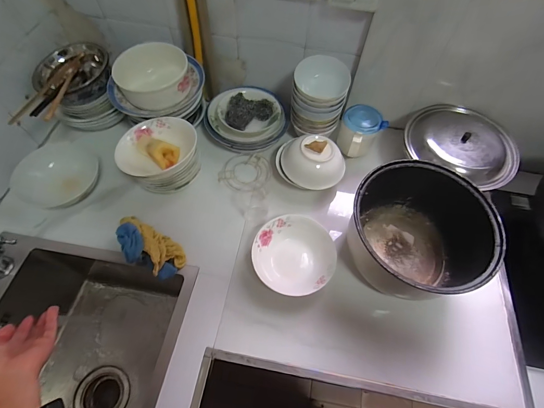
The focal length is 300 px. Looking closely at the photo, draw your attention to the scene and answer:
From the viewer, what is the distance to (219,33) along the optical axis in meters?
0.666

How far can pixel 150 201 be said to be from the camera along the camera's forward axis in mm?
687

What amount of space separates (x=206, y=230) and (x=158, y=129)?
227 millimetres

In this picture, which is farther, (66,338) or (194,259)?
(66,338)

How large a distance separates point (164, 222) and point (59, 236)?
208mm

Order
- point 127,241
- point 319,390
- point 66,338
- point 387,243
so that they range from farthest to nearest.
point 319,390
point 66,338
point 387,243
point 127,241

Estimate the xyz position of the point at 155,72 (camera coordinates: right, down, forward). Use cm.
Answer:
(-26.1, -29.5, 68.6)

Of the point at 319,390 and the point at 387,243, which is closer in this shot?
the point at 387,243

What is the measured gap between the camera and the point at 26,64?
657 millimetres

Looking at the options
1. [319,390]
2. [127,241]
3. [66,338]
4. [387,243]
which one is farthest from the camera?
[319,390]

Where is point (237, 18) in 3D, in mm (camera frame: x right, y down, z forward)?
(-71, -384, 630)

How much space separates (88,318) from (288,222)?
1.721 feet

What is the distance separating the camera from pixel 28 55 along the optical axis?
65.7cm

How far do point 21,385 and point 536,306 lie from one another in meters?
0.917

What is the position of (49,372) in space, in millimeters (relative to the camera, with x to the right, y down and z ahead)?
(-471, 357, 662)

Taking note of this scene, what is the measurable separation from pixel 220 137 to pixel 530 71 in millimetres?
662

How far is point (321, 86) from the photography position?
634 mm

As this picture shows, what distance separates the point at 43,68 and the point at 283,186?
0.562 m

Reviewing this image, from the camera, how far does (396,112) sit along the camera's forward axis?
74.1 cm

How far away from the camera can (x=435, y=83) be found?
0.656m

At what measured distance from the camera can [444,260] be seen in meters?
0.581

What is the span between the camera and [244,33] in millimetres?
792
